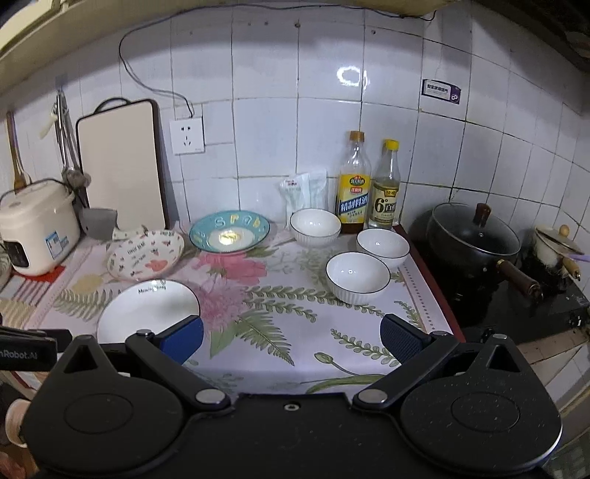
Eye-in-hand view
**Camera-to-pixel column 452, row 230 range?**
About 54.6 cm.

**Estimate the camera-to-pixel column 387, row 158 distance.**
That's 61.1 cm.

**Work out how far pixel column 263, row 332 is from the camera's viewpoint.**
I'd say 43.8 cm.

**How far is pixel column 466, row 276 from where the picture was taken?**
About 51.8 cm.

